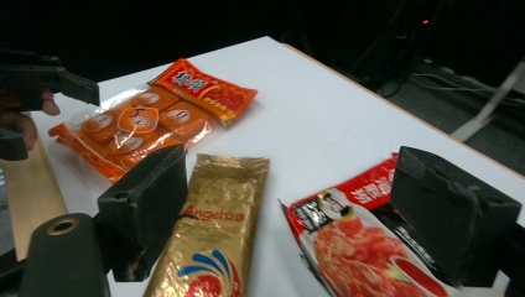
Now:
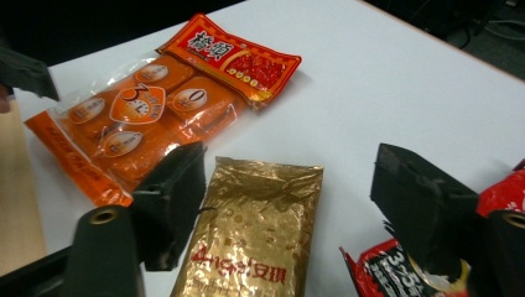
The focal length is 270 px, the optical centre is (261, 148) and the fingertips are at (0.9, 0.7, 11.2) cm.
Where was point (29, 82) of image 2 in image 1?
[83, 93]
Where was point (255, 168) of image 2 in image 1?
[225, 161]
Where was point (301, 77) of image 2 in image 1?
[258, 104]
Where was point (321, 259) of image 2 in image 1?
[268, 215]
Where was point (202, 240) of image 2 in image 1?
[189, 202]
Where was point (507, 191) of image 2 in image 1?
[380, 170]
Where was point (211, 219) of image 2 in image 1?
[195, 189]
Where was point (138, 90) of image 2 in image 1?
[137, 110]
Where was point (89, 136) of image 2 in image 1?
[100, 141]
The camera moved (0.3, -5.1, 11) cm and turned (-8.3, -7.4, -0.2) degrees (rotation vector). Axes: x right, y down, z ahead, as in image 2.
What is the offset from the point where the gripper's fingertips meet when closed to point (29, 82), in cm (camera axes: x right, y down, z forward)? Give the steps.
In image 1: (83, 93)
Lens distortion: small
Without the rotation = (83, 93) rotated by (8.3, 7.4, 0.2) degrees = (124, 56)
Shift in x = 124 − 29 = 95 px
Pixels from centre = 124 − 261 = -137 px
Depth = (focal length × move right − pixels from centre × move ahead) / shift = (270 × 0.3 − (-137) × 11) / 95 = (81 − (-1507)) / 95 = 1588 / 95 = 16.7 cm
Right of the camera ≈ -14.5 cm
Down from the camera ≈ -4.1 cm
From the fingertips = (right, down, depth) − fingertips = (-14.5, -4.1, 16.7) − (0.9, 0.7, 11.2) = (-15.4, -4.8, 5.5) cm
Between the fingers? no
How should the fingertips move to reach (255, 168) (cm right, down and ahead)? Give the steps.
In image 1: (225, 161)
Lens distortion: small
Without the rotation = (225, 161) rotated by (8.3, 7.4, 0.2) degrees = (260, 122)
Shift in y = 122 − 168 = -46 px
Pixels from centre = 122 − 148 = -26 px
Depth = (focal length × move down − pixels from centre × move ahead) / shift = (270 × (-5.1) − (-26) × 11) / (-46) = (-1377 − (-286)) / (-46) = -1091 / (-46) = 23.7 cm
Right of the camera = (x − centre x) × depth / focal length = (255 − 261) × 23.7 / 270 = -0.5 cm
Down from the camera = (y − centre y) × depth / focal length = (168 − 148) × 23.7 / 270 = 1.8 cm
From the fingertips = (right, down, depth) − fingertips = (-0.5, 1.8, 23.7) − (0.9, 0.7, 11.2) = (-1.4, 1.1, 12.5) cm
Between the fingers? no
